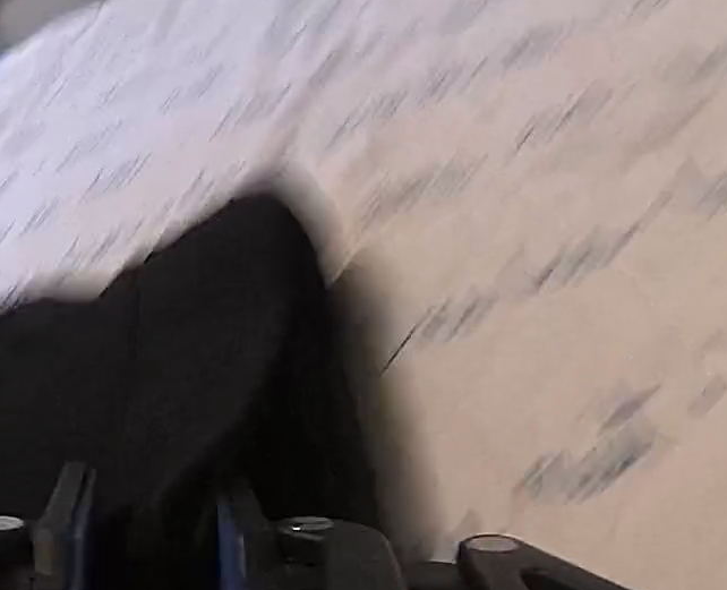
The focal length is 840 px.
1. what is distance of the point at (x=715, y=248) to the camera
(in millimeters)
Depth: 190 mm.
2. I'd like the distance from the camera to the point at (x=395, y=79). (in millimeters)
It's about 326 mm away.
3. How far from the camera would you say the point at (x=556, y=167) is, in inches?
Approximately 9.5 in.
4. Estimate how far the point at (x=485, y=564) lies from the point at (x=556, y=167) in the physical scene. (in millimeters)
It's about 169 mm.
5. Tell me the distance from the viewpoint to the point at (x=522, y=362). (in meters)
0.187 m.
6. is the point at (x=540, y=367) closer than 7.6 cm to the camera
No.
